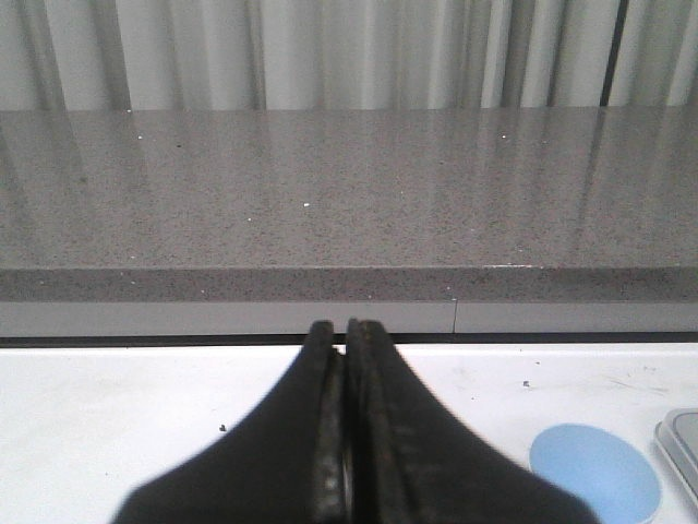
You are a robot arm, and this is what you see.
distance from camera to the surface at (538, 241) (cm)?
56.2

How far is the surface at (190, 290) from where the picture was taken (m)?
0.539

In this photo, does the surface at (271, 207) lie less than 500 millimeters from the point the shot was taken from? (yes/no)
No.

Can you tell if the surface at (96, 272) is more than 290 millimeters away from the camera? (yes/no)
Yes.

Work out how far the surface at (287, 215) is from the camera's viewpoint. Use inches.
24.8

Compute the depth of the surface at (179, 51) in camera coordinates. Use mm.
1098

